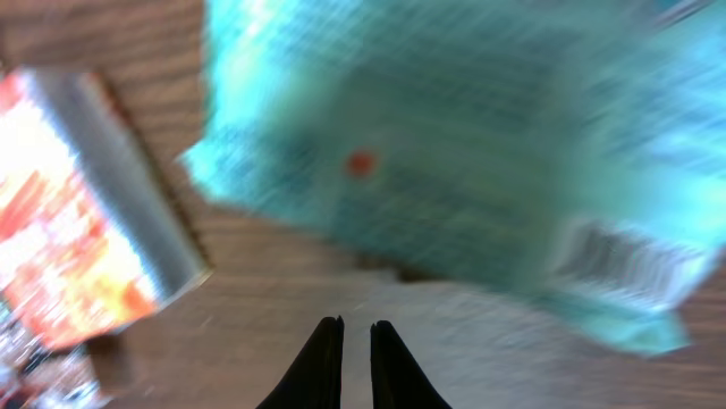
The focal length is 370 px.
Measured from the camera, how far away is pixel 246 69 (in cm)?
10.2

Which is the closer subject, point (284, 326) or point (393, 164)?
point (393, 164)

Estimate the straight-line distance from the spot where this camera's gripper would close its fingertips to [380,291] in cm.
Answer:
2.1

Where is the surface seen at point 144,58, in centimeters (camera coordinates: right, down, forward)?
(-6.4, -4.3, 10.9)

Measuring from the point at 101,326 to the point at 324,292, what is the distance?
70mm

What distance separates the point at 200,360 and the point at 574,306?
0.134 meters

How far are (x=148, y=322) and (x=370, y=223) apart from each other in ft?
0.338

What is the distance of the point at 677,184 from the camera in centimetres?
8.5

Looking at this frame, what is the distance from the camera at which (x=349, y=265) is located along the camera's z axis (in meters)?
0.114

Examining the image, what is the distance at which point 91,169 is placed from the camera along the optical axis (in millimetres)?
101

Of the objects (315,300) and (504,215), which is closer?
(504,215)

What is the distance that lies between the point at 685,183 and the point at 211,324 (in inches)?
5.87

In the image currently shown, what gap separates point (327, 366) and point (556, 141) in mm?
73

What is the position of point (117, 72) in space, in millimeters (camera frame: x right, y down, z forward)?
(-75, -40, 113)

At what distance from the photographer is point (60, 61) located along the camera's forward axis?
0.382 feet

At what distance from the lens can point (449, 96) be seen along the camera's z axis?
9.1 cm

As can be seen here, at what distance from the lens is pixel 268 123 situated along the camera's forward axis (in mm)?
105

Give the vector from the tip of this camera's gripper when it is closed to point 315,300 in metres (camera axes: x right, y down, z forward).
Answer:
(-0.014, -0.003, 0.026)

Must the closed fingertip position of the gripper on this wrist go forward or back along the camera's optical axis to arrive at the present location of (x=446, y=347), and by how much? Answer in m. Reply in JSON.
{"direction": "forward", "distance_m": 0.019}

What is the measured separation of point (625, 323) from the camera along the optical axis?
9.8cm

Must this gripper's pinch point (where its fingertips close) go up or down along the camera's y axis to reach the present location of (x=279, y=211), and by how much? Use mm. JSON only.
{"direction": "up", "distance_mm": 32}

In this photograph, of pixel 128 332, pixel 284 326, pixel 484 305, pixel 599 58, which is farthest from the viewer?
pixel 128 332

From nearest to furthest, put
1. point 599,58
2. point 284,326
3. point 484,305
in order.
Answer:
point 599,58 → point 484,305 → point 284,326

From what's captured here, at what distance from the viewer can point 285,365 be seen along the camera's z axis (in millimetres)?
133

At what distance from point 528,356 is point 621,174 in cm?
5.8

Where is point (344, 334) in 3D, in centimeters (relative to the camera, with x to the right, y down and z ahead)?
(-0.5, 4.4, 12.2)

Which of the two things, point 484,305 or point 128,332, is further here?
point 128,332
